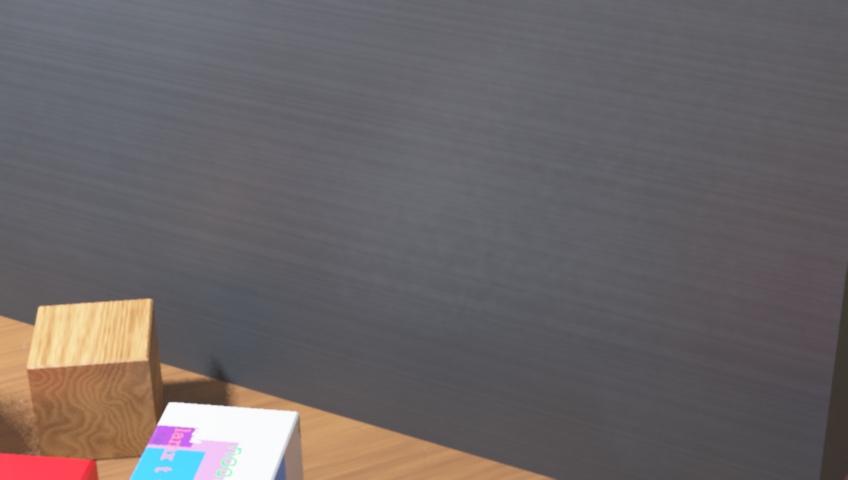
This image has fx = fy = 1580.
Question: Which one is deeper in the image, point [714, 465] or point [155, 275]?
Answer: The farther one is point [155, 275].

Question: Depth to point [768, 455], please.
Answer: 19.7 inches.

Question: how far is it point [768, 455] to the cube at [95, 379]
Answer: approx 8.9 inches

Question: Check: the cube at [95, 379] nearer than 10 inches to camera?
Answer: No

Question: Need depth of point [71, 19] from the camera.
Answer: It's 22.0 inches away.

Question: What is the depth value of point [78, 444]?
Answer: About 21.9 inches.

